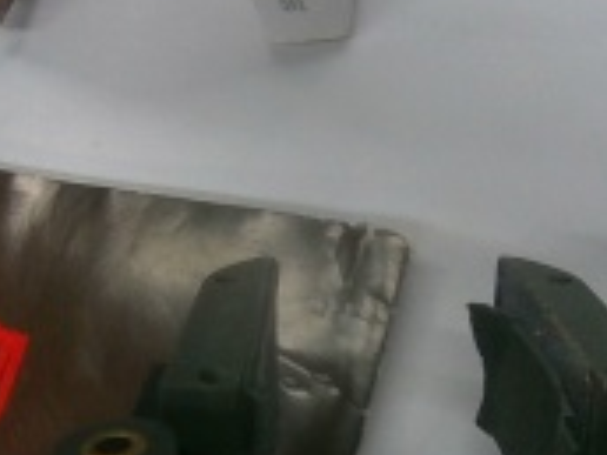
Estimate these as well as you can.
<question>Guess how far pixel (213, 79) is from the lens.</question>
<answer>About 0.159 metres.</answer>
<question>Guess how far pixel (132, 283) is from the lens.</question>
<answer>About 0.144 metres.</answer>
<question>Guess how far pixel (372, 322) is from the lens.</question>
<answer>About 0.129 metres.</answer>
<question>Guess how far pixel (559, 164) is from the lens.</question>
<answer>About 0.132 metres.</answer>
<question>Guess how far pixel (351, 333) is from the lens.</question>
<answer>About 0.129 metres.</answer>
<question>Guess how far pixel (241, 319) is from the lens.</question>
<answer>About 0.083 metres.</answer>
